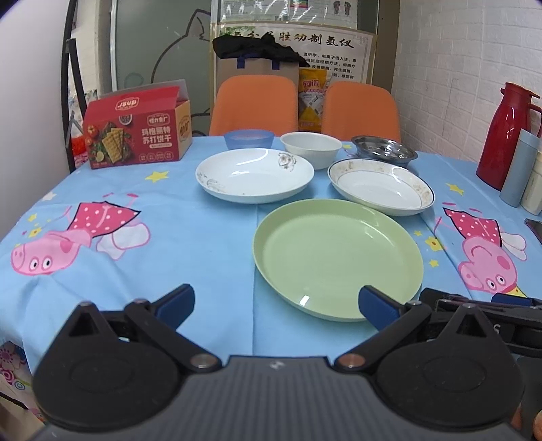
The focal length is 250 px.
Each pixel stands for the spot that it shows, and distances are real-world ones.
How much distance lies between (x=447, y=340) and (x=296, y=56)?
1342mm

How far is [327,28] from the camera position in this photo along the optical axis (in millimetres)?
1085

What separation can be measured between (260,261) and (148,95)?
1.359 feet

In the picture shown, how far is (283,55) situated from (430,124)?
773 mm

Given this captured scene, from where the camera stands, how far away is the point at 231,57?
105.5 cm

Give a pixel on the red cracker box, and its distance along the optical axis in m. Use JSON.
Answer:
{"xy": [136, 136], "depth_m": 0.422}

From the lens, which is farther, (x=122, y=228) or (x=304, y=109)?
(x=304, y=109)

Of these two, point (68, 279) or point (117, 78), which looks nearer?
point (68, 279)

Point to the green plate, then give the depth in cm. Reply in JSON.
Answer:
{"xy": [339, 258], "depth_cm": 26.0}

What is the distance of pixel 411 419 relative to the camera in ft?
0.12

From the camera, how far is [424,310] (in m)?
0.08

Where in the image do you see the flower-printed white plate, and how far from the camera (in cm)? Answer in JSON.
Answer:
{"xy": [254, 176], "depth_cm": 41.0}

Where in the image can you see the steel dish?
(384, 151)

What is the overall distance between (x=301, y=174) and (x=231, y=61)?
104.4cm

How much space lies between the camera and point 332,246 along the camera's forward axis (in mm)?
276

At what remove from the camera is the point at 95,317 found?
68 mm

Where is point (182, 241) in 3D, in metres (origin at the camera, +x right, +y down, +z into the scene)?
(-0.109, 0.018, 0.270)

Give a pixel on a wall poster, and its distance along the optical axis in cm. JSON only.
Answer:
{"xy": [298, 44], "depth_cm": 116.0}

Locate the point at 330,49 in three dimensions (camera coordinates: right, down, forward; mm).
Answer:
(290, -1003, 1166)

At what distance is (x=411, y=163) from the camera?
0.53m

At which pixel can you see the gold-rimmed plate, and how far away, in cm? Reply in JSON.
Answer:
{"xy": [381, 187], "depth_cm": 40.5}

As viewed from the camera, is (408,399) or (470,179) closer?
(408,399)

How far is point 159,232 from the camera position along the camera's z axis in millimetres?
279
